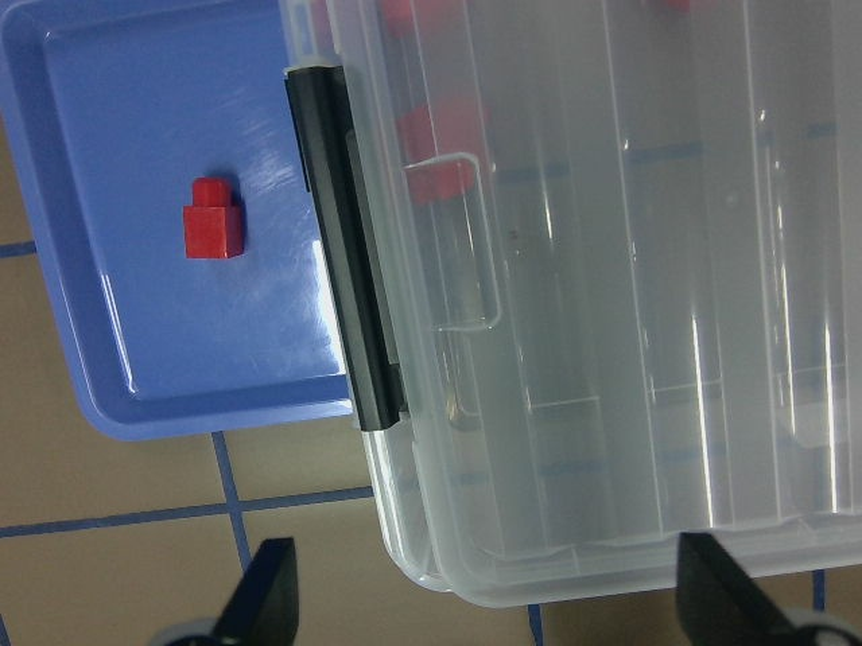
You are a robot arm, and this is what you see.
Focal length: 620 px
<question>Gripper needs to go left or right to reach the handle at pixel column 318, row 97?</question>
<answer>left</answer>
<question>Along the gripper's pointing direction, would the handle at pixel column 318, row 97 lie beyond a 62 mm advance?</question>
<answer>Yes.</answer>
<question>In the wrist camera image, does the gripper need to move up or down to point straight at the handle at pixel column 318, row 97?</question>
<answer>up</answer>
